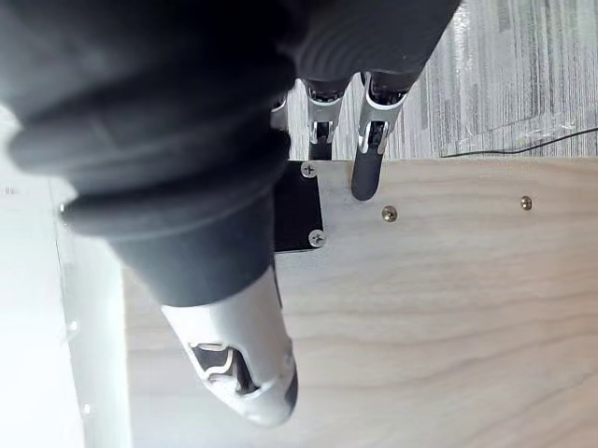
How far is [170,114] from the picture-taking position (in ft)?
0.141

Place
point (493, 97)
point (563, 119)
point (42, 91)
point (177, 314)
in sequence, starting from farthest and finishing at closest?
point (493, 97) > point (563, 119) > point (177, 314) > point (42, 91)

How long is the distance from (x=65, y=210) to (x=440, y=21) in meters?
0.091

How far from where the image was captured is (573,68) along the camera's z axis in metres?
0.625

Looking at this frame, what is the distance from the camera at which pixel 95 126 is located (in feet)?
0.139

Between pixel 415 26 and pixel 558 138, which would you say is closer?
pixel 415 26

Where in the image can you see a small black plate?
(294, 216)

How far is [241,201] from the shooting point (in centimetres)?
5.2

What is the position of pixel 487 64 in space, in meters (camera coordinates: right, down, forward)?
(0.569, -0.493, 0.811)

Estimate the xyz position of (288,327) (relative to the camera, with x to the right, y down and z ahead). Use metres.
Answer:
(-0.001, 0.044, 0.135)

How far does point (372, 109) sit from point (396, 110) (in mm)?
11

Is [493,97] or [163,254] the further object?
[493,97]

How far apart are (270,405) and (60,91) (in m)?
0.077

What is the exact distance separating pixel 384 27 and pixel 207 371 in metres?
0.087

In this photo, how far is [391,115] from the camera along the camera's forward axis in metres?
0.127

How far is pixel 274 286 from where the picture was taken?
0.066m

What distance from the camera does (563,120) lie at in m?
0.654

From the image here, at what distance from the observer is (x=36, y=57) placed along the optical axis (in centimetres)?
3.7
